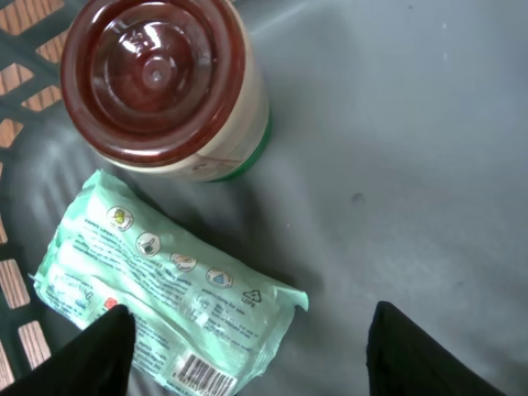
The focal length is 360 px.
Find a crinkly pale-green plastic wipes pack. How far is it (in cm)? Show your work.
Pixel: (211, 309)
Edges: (56, 231), (269, 361)
Span in pixels = sqrt((269 - 56)^2 + (361 - 231)^2) = 250 px
Physical span: about 12.3 cm
Depth = focal length * physical span / span in pixels = 360 * 12.3 / 250 = 17.7 cm
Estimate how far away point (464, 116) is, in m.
0.17
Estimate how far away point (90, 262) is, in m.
0.17
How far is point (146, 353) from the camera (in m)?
0.17
